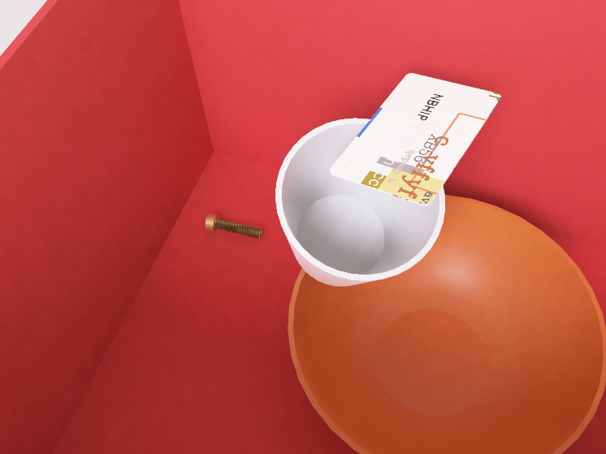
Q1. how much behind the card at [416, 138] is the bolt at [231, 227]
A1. 15 centimetres.

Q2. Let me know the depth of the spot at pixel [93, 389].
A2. 42 centimetres.

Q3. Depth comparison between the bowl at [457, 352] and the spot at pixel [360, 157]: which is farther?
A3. The bowl at [457, 352].

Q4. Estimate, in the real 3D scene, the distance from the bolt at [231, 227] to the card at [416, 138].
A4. 19 centimetres.

